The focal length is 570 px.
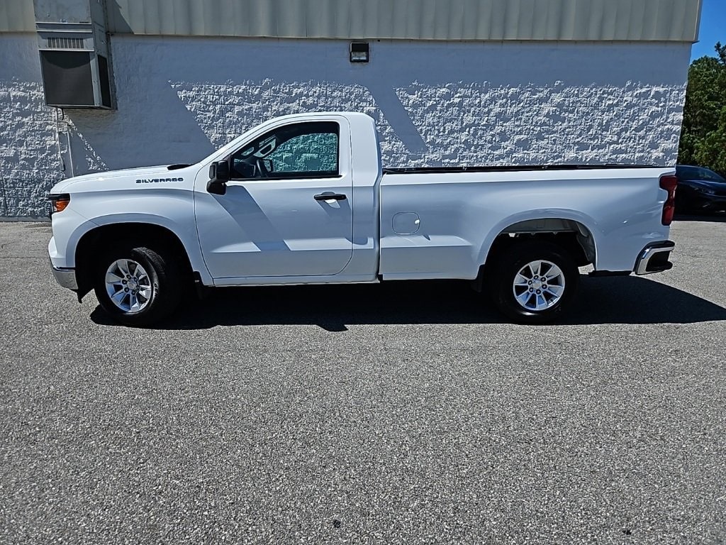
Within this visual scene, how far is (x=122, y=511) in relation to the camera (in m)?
2.67

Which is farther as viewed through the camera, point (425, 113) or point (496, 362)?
point (425, 113)

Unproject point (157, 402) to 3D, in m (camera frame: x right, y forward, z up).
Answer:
(-1.39, 3.84, -0.87)

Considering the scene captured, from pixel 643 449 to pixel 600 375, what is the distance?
1104mm

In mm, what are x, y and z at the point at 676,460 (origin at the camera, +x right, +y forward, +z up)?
(1715, 3115, -1025)

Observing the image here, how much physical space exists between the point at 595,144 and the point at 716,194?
479 cm

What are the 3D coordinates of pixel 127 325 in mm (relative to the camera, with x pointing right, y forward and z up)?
(-2262, 5469, -507)

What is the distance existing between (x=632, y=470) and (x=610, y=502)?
362 mm

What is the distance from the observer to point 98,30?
1127 centimetres

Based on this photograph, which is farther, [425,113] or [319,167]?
[425,113]

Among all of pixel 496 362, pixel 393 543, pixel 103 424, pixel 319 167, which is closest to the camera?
pixel 393 543

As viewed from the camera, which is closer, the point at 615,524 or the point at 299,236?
the point at 615,524

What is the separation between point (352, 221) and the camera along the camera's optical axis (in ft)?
17.2

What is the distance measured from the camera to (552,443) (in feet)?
10.8

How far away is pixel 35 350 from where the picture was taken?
4828mm

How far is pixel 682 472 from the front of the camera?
300 centimetres

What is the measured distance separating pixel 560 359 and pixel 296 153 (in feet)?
9.54

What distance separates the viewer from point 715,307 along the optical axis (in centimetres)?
620

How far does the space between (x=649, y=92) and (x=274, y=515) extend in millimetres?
12817

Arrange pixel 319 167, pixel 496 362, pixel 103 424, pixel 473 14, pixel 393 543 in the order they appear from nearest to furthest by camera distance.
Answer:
pixel 393 543 < pixel 103 424 < pixel 496 362 < pixel 319 167 < pixel 473 14

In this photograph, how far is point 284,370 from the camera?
4.37 meters

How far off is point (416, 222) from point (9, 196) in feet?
37.1

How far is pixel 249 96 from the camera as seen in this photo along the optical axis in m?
12.1
